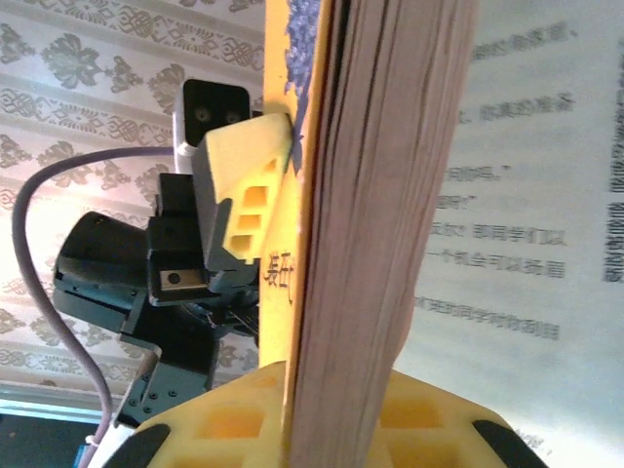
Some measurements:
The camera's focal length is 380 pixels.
> depth of pixel x=168, y=279 relative to the page block at x=390, y=195, how much more
133 millimetres
> Could you work out the distance between pixel x=168, y=279 and the page block at x=390, y=195?
158 millimetres
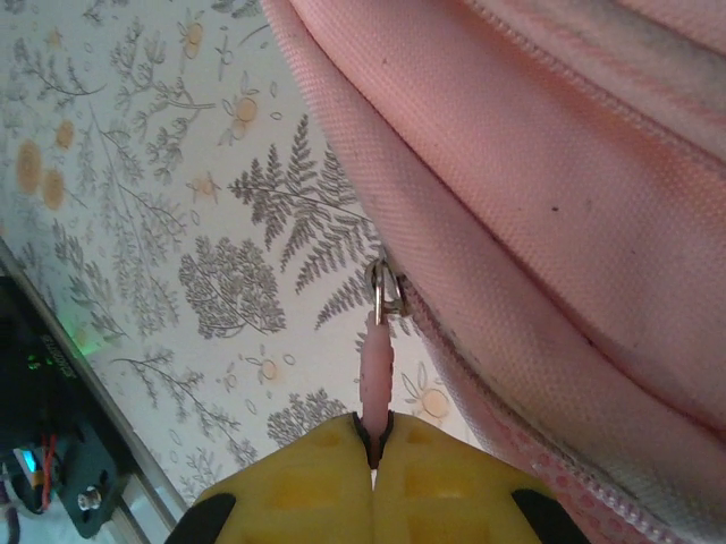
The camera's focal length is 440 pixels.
> depth of pixel x=119, y=255 relative to pixel x=203, y=245, how much more
38 millimetres
> Could you work out the distance between pixel x=102, y=436 and pixel x=152, y=257?
116 millimetres
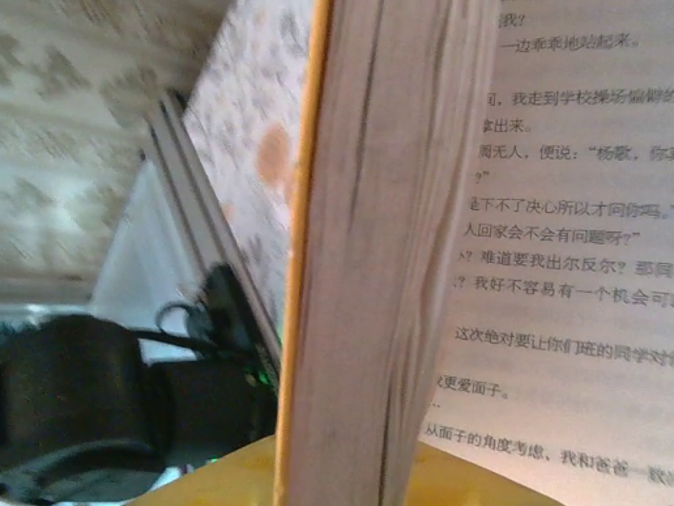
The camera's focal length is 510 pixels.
> depth of pixel x=483, y=330 relative to pixel x=178, y=492, how much more
127 millimetres
> Could you work out the distance between pixel x=178, y=492 and the page block at x=387, y=251?
45 millimetres
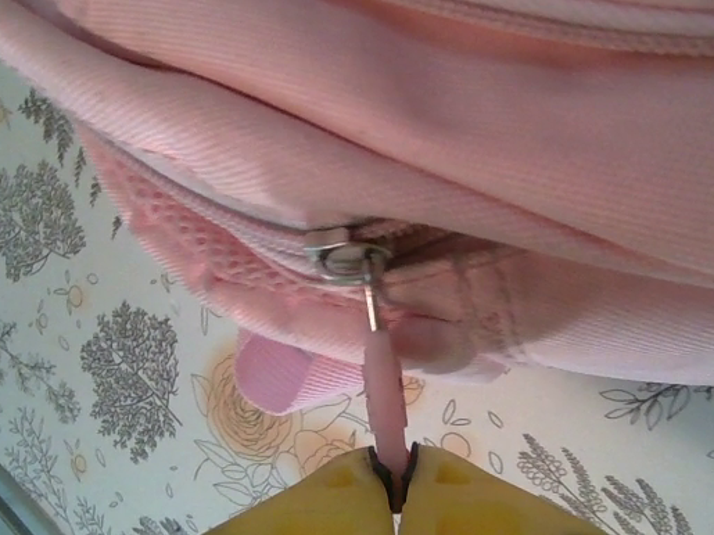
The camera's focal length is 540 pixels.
> depth of pixel x=175, y=499 relative to the metal slider at x=347, y=259, how much more
128 millimetres
> Could you work out the distance between pixel x=707, y=225 and the metal slider at x=347, y=259?
48 millimetres
